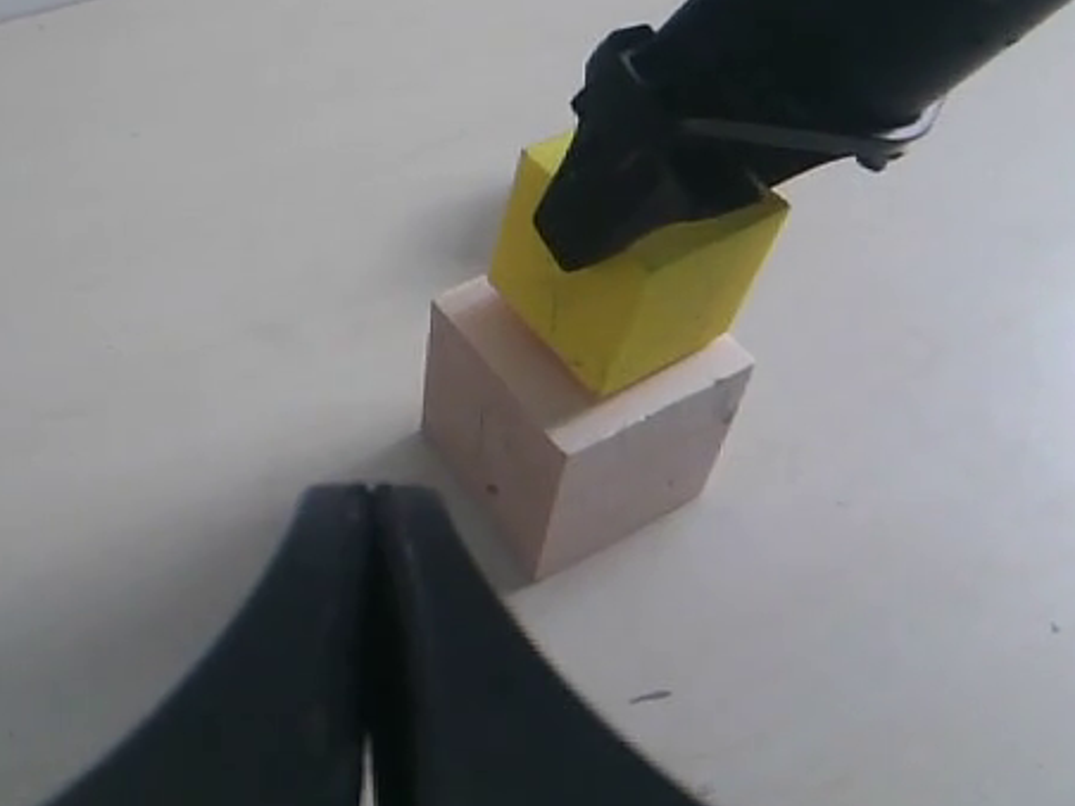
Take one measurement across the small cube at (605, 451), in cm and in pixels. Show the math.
Real size: about 10.8 cm
Opposite edges: (424, 409), (709, 476)
Size in pixels = sqrt((709 - 424)^2 + (476 - 409)^2) = 293 px
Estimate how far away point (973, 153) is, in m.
0.60
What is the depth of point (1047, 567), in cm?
43.5
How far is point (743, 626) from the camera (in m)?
0.41
